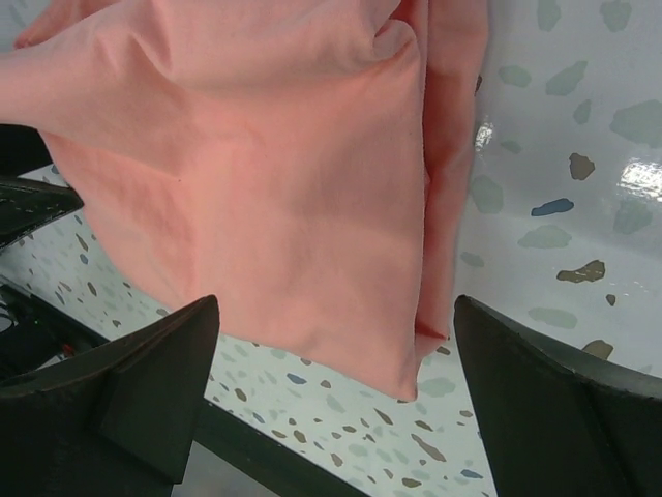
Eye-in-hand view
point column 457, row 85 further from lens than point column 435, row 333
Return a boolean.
False
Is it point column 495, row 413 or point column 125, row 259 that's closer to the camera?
Point column 495, row 413.
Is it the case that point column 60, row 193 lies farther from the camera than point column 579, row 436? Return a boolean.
True
